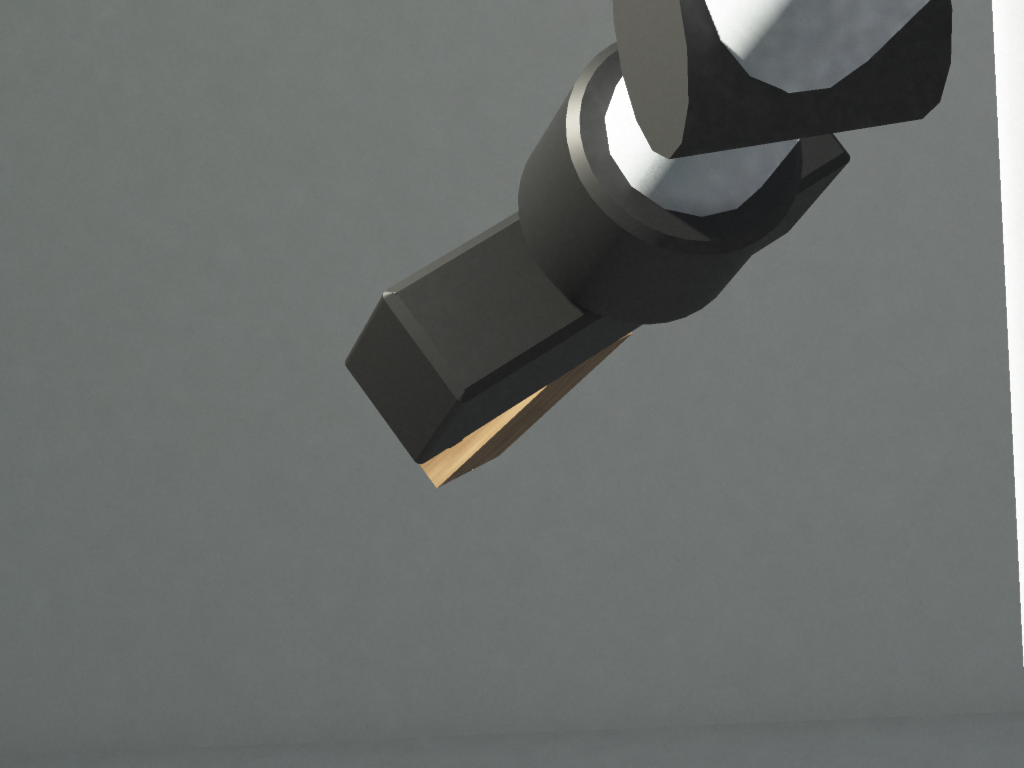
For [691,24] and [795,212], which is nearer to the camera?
[691,24]

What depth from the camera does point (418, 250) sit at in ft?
11.721

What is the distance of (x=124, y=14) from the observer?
139.72 inches

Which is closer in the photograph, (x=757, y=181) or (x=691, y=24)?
(x=691, y=24)

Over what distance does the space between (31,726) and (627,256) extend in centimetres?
323.0

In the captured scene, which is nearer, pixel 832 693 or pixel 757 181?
pixel 757 181

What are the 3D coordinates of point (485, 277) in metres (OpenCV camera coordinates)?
(-0.008, -0.031, 0.785)

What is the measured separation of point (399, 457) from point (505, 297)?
287.9 cm

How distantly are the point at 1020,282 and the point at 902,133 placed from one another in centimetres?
304.7

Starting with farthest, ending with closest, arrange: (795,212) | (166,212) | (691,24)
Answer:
(166,212) → (795,212) → (691,24)

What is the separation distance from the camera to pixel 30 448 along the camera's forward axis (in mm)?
3740

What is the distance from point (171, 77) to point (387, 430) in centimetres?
55.3

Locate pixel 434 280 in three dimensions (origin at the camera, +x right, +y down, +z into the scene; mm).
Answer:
(-22, -30, 780)

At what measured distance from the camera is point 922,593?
141.35 inches

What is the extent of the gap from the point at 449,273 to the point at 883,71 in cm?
16.3

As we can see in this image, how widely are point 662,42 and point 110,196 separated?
3007 mm

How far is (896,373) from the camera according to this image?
351.4cm

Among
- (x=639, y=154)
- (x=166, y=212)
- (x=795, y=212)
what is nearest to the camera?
(x=639, y=154)

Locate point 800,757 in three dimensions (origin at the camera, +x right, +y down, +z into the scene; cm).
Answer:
(38.0, 49.2, 354.8)

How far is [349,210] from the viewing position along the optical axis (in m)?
3.573

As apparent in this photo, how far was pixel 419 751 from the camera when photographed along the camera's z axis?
12.193 feet

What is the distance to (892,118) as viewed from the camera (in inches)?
27.31

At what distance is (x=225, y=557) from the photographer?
3.737 m
